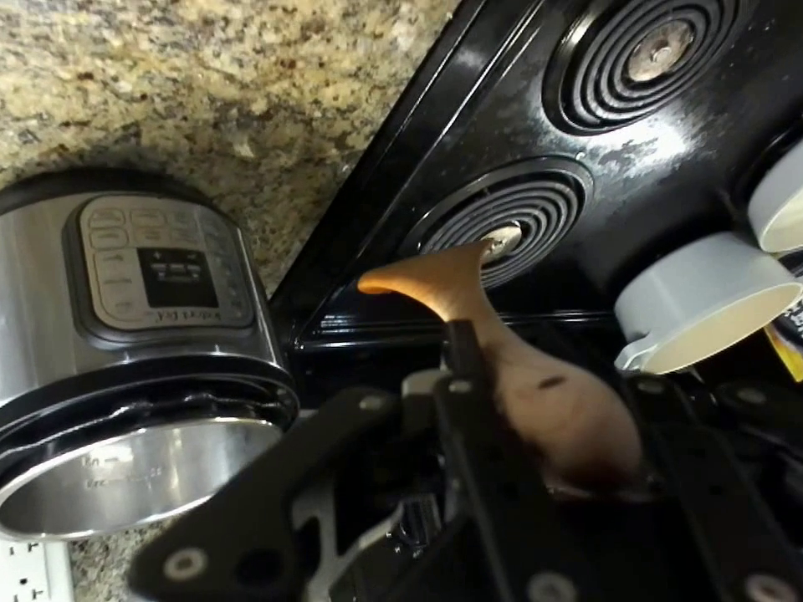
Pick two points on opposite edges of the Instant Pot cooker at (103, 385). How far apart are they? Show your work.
True size ≈ 28.5 cm
Edge pixels: (60, 540), (163, 178)
Apparent size = √((163 − 60)² + (540 − 178)²) = 376 px
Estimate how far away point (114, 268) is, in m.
0.379
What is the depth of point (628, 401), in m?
0.124
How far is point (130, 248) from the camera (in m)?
0.391
